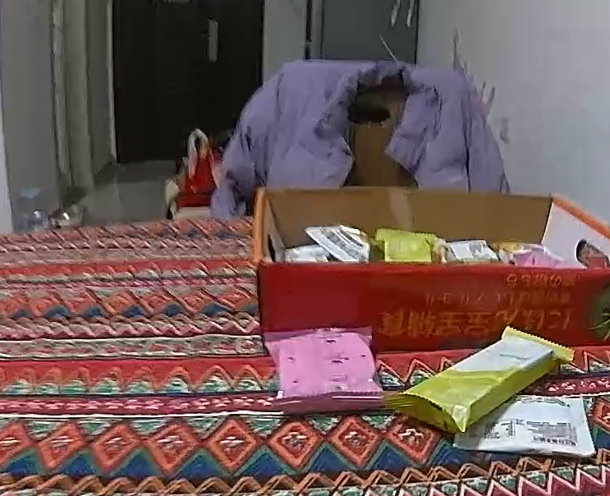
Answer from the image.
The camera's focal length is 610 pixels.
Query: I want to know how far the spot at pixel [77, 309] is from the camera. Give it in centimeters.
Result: approximately 51.4 cm
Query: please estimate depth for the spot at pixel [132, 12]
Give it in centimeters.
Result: approximately 448.5 cm
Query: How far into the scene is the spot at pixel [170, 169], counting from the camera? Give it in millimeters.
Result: approximately 4607 mm
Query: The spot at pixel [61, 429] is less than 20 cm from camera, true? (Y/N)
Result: N
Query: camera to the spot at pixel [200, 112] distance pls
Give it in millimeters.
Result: approximately 4825 mm
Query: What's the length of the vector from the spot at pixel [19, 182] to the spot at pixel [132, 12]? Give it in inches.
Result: approximately 89.4 in
